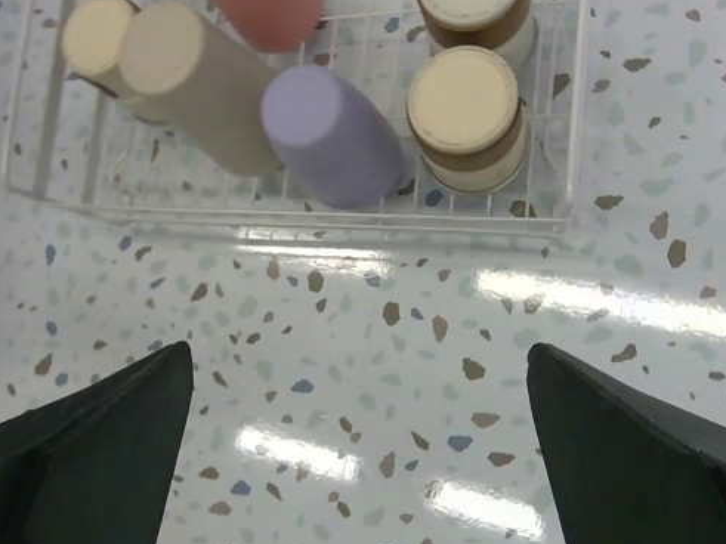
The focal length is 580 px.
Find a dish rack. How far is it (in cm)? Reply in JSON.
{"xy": [64, 175], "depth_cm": 58.0}
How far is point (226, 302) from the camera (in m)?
0.514
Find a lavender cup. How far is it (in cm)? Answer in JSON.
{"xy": [327, 132], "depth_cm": 33.8}
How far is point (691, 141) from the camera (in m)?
0.421
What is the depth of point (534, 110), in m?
0.451
